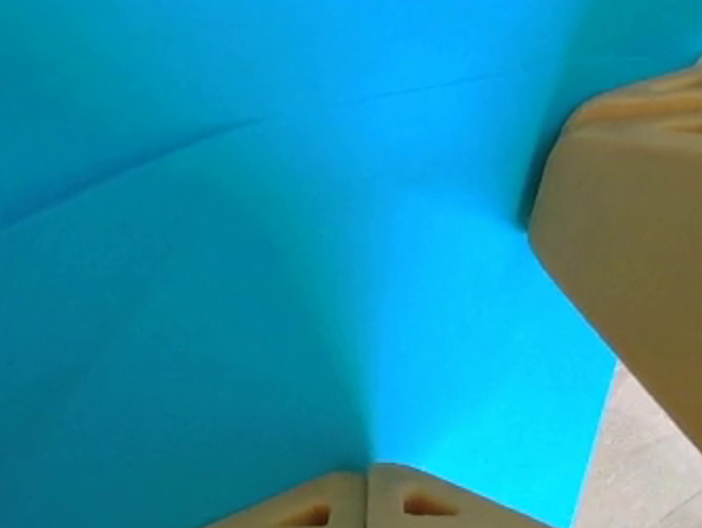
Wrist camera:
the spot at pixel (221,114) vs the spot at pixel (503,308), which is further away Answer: The spot at pixel (503,308) is the farther one.
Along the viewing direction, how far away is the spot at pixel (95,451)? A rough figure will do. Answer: 7 centimetres, roughly.
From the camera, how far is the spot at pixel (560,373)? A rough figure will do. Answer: Roughly 12 centimetres.
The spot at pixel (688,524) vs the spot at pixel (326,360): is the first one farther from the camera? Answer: yes
